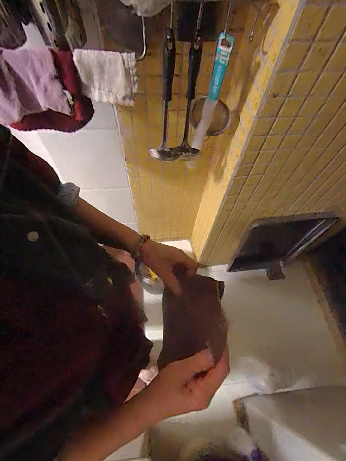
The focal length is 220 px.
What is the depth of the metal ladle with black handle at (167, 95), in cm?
53.1
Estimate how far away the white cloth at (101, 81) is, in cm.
45.6
